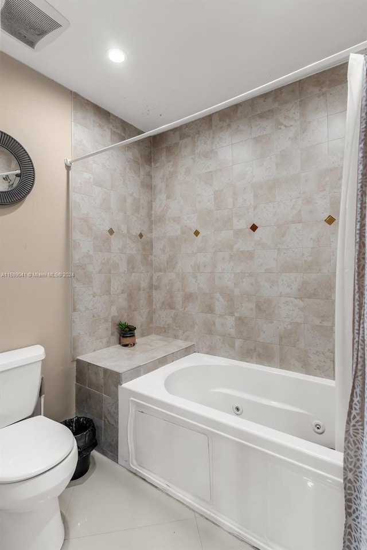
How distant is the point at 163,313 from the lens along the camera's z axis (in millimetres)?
2785

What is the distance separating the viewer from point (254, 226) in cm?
222

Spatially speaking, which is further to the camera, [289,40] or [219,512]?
[289,40]

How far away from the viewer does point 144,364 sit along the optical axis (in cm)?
201

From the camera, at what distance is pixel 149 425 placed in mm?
1705

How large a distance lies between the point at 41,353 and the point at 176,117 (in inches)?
85.9

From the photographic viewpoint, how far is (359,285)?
997 mm

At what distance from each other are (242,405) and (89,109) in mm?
2589

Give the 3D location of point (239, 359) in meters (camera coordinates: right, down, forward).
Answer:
(0.46, 0.68, 2.31)

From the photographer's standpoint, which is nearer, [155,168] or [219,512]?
[219,512]

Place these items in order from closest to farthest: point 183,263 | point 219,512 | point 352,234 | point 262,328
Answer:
point 352,234 < point 219,512 < point 262,328 < point 183,263

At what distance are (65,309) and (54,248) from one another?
450 millimetres

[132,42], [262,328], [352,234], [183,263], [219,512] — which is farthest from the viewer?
[183,263]

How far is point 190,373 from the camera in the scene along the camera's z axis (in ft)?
7.25

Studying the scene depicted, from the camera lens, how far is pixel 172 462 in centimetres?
161

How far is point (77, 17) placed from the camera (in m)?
1.52

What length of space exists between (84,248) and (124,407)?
1.19m

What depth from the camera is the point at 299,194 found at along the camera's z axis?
2023mm

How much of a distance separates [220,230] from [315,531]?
6.20ft

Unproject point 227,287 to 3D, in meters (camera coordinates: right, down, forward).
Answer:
(0.37, 0.10, 2.35)

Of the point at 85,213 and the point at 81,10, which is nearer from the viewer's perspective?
the point at 81,10

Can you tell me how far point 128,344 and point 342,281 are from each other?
70.1 inches

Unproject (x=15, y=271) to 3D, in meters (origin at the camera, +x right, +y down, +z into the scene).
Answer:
(-1.06, -0.02, 1.81)
